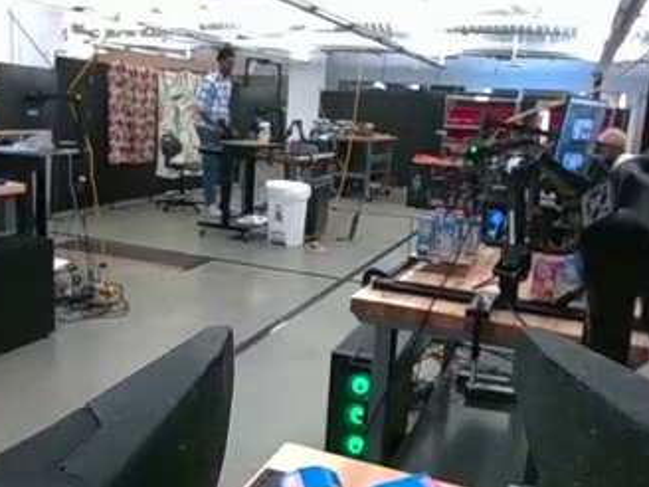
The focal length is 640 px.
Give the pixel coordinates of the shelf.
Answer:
(369, 460)

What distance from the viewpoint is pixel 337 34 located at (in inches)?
214.00

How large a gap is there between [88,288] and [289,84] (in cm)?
267.7

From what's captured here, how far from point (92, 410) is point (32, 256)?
11.089ft

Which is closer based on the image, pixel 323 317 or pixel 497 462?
pixel 497 462

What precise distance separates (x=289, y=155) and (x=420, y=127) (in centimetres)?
115.6

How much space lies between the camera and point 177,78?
5.564 meters

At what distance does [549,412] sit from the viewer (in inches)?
3.66

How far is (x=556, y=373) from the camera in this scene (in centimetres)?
9.0

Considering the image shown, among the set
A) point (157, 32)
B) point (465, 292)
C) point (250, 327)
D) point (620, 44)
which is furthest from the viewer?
point (157, 32)

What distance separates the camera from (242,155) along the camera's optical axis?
5.590m

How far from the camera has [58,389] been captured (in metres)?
2.795

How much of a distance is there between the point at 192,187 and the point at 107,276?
199.4 centimetres

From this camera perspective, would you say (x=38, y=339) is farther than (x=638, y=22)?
No

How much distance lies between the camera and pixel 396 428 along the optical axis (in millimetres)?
2291

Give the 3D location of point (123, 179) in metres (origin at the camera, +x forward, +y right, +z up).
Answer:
(5.754, -1.806, 0.577)

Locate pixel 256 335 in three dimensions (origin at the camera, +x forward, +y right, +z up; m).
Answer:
(3.574, -0.382, -0.513)

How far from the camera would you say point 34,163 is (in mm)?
3602
